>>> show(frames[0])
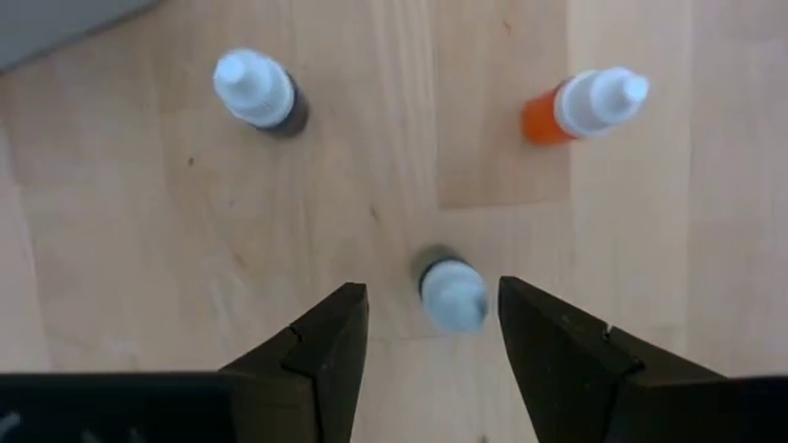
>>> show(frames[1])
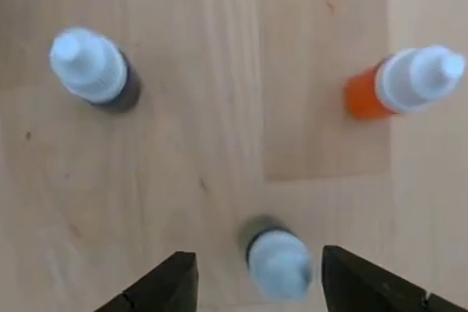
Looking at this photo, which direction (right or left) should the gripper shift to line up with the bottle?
left

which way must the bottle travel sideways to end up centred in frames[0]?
right

